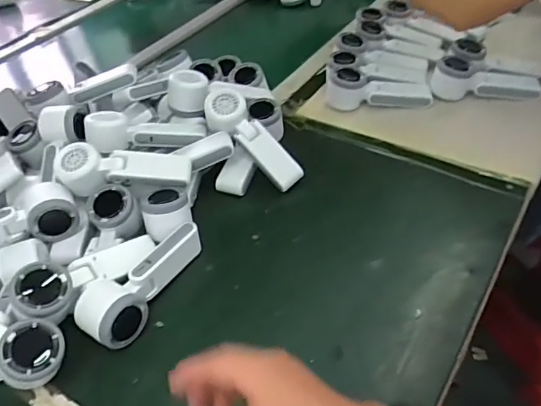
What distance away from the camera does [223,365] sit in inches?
13.76

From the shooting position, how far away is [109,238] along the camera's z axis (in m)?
0.61

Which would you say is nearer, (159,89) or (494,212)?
(494,212)

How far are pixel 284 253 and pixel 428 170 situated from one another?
0.814 feet

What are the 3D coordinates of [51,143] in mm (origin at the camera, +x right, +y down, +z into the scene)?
(-307, -83, 695)

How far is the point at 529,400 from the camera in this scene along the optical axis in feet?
4.06

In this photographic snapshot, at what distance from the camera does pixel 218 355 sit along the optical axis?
1.172 feet

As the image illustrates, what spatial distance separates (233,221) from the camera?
0.65 metres

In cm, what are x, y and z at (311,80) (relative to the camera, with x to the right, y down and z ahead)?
(7.1, -21.1, 85.5)

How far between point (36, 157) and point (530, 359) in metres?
1.05

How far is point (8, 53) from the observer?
1137mm

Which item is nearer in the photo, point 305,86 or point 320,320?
point 320,320

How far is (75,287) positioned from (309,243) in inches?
10.65

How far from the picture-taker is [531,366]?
1.09m

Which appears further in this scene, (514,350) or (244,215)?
(514,350)

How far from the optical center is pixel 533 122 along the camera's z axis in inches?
29.21

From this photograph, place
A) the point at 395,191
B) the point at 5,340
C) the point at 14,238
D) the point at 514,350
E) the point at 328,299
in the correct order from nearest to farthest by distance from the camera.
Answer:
the point at 5,340, the point at 328,299, the point at 14,238, the point at 395,191, the point at 514,350

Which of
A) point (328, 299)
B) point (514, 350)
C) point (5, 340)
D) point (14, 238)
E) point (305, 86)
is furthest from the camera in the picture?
point (514, 350)

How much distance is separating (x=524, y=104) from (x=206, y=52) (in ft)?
2.42

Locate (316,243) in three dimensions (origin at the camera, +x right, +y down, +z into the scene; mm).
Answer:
(57, 50, 607)

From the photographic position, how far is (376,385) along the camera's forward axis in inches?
18.77

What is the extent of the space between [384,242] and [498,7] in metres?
0.35

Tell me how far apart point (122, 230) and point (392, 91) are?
470 millimetres
